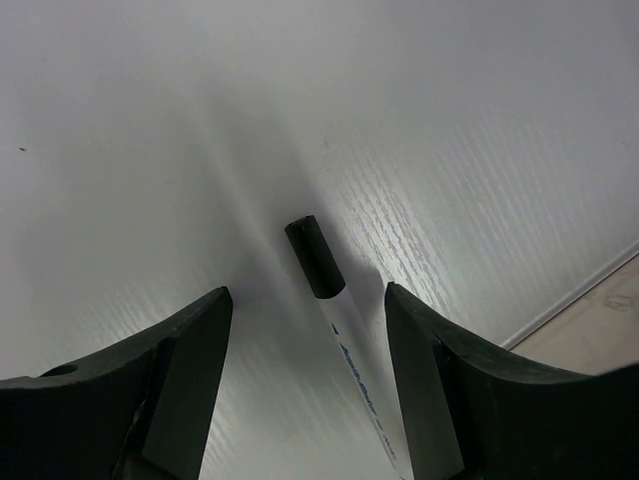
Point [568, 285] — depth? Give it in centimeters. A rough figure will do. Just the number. 17
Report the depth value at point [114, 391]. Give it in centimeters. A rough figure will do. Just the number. 6
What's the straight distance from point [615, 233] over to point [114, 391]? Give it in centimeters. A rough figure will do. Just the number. 19
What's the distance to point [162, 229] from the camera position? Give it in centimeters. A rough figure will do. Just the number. 15
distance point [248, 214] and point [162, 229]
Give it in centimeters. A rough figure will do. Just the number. 3
